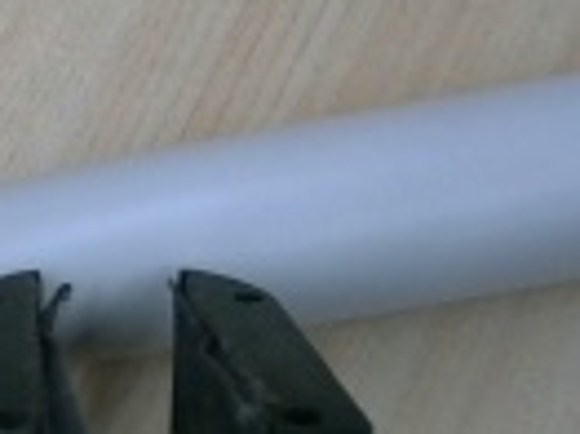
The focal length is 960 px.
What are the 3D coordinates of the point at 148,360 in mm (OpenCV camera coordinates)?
(-18, 19, 124)

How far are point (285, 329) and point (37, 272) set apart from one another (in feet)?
0.10

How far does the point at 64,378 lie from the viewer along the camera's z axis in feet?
0.31

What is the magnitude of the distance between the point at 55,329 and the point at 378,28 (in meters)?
0.07

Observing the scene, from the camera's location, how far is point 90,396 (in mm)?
125

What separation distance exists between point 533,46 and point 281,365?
0.274 feet

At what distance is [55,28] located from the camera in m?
0.14

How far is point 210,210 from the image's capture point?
0.12 meters

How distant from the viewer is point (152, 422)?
126 millimetres

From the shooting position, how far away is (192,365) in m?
0.09

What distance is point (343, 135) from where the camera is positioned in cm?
12.3

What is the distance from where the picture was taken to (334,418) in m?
0.07

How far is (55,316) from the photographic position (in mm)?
98

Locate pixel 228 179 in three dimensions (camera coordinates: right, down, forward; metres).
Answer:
(-0.008, -0.004, 0.118)

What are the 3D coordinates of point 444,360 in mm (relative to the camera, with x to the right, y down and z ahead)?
(20, 19, 136)
